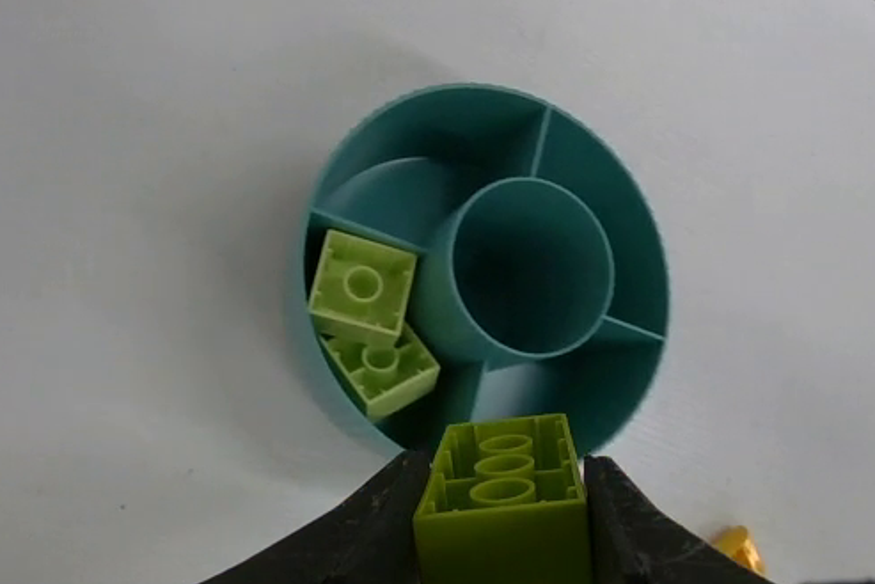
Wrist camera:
> Is the round teal plastic dish nearer to the camera than the small lime green brick @ (x=501, y=526), or the other way round?
It's the small lime green brick.
> What's the small lime-green plastic brick @ (x=362, y=277)'s width in centimetres? A rough figure will do.
It measures about 3 cm.
> Give me the depth of the small lime-green plastic brick @ (x=362, y=277). I need it in centimetres. A rough figure will do.
24 cm.
